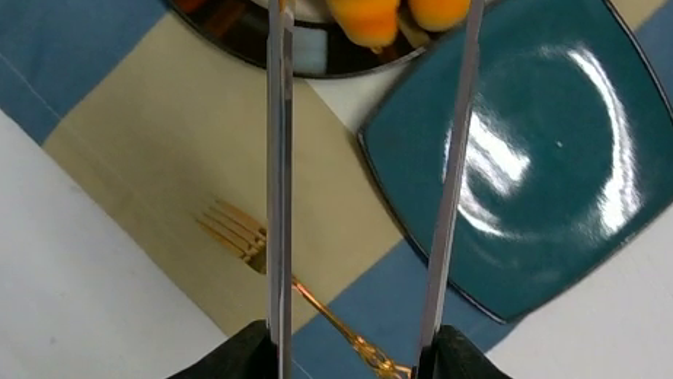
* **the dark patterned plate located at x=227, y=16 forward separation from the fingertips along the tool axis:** 233 mm.
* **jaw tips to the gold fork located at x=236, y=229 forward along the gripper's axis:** 175 mm.
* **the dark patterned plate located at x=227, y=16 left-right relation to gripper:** Left.
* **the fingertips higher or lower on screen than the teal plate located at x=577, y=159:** Lower.
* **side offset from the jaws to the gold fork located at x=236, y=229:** Left by 85 mm.
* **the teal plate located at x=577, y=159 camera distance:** 373 mm.
